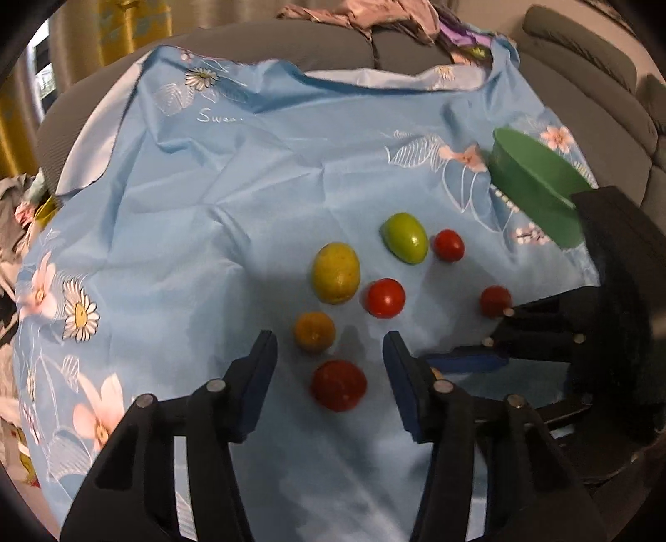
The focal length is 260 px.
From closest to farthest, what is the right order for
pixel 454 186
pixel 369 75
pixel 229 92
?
pixel 454 186
pixel 229 92
pixel 369 75

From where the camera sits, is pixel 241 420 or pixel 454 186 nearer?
pixel 241 420

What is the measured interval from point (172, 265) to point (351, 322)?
0.138 m

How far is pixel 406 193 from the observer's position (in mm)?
263

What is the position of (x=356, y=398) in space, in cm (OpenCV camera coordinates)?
(1.3, 7.1, 13.2)

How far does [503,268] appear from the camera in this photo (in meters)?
0.213

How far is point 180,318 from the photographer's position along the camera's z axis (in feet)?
0.513

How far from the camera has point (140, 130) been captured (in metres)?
0.273

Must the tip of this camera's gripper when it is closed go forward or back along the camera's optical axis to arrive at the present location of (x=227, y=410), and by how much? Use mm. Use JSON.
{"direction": "back", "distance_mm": 64}

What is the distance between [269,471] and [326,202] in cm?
22.6

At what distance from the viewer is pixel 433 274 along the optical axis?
0.205 m

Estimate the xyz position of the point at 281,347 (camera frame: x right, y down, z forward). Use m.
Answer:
(-0.034, 0.049, 0.161)

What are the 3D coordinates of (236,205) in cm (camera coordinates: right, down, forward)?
(-8.4, -5.8, 20.4)

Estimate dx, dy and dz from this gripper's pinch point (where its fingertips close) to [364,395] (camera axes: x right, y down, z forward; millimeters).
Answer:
(19, 42, 17)

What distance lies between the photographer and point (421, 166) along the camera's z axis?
0.279 m

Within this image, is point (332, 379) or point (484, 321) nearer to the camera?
point (332, 379)

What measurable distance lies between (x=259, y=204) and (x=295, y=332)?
12.1 cm

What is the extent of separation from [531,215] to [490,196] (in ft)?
0.181

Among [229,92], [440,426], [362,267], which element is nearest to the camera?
[440,426]

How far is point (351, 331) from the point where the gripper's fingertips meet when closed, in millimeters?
45

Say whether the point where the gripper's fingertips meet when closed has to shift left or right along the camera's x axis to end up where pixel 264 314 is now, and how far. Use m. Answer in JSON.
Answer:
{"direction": "left", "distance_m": 0.045}

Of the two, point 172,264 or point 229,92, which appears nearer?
point 172,264

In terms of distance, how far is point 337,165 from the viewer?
0.238 metres

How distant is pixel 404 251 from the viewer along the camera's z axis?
19.9 centimetres

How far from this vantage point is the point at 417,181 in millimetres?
273

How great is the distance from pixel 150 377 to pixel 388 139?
397mm

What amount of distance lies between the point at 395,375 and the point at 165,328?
0.524 feet
